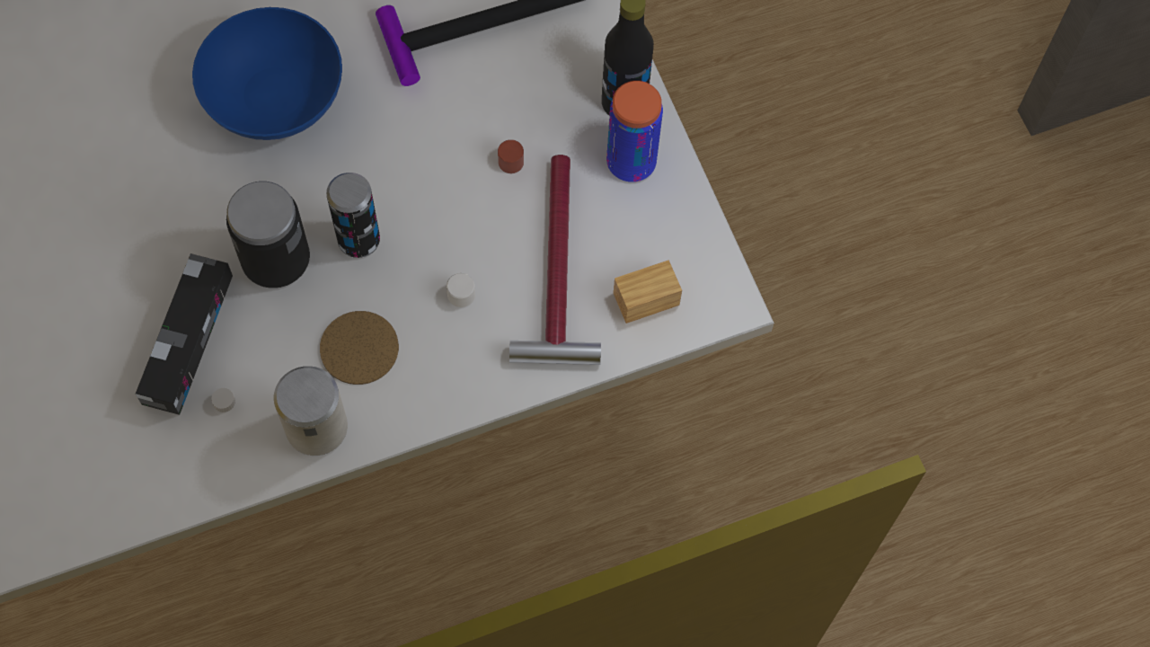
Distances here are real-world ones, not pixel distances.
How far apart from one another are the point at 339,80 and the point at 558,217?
32.8cm

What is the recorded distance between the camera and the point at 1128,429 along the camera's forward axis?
3116mm

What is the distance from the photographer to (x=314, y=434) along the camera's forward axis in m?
2.056

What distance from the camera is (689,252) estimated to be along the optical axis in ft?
7.352

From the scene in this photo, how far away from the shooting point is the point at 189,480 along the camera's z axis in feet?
6.934

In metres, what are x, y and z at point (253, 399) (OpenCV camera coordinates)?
(-0.385, 0.091, 2.155)

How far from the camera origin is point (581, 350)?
2158 mm

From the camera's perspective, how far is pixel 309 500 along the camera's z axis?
3039mm

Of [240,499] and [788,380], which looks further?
[788,380]

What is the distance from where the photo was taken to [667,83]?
337.0 centimetres

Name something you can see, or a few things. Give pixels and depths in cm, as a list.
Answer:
- cylinder (510, 156): 225.4 cm
- hammer (450, 30): 233.3 cm

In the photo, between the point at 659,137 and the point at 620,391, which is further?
the point at 620,391

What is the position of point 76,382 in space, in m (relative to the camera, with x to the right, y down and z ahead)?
(-0.599, 0.071, 2.159)

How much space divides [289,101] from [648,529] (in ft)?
3.533

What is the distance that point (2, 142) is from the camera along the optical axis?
2.284m

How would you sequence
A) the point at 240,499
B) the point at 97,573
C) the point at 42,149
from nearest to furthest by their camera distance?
the point at 240,499, the point at 42,149, the point at 97,573

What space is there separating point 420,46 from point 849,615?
124.8 cm

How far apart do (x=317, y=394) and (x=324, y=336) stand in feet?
0.513
